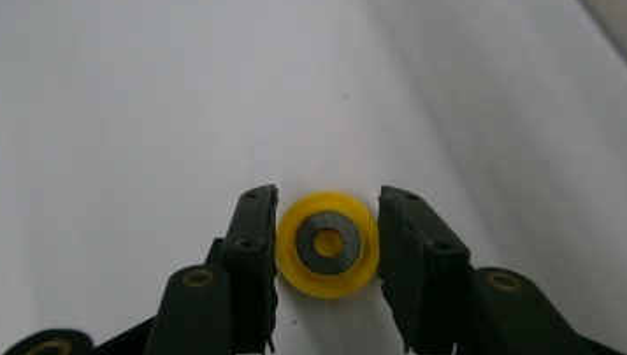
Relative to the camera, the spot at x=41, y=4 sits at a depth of 15.2 cm.
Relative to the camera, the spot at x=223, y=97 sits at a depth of 13.5 cm.
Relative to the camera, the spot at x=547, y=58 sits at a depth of 13.2 cm.
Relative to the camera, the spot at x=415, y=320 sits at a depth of 7.3 cm.
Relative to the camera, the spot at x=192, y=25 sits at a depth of 14.4 cm.
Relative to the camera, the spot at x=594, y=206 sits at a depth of 11.8 cm.
